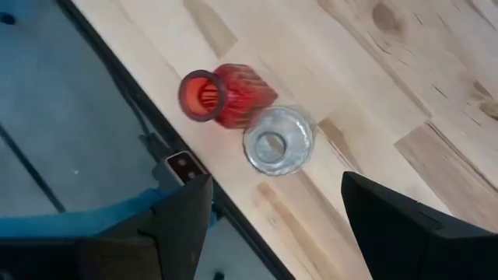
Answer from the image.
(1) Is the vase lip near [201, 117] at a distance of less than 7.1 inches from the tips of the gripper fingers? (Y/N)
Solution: Y.
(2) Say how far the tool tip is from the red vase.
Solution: 3.8 inches in a straight line.
